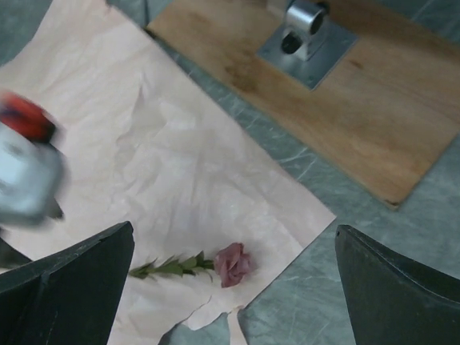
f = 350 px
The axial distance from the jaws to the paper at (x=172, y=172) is 22.9 centimeters.
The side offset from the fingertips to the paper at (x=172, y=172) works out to 9.2 centimeters left.
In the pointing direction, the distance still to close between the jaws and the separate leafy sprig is 11.0 centimeters.
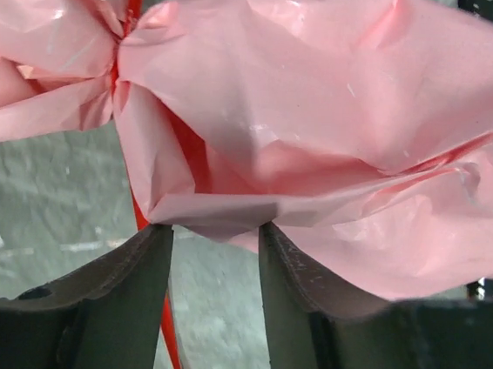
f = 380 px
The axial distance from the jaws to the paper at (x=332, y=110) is 2.9 centimeters.
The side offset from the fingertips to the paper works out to 4.4 centimeters right.
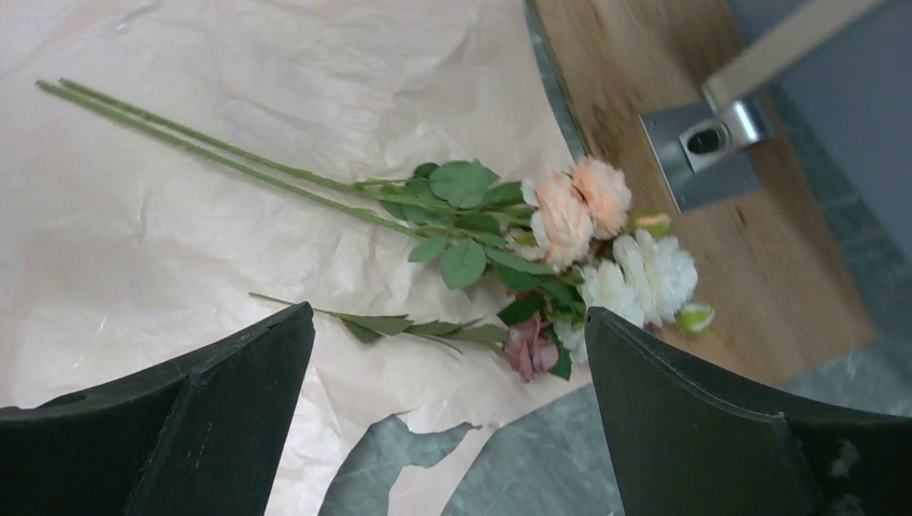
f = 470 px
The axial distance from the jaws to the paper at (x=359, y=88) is 27.2 centimeters.
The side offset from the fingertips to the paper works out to 8.2 centimeters left.
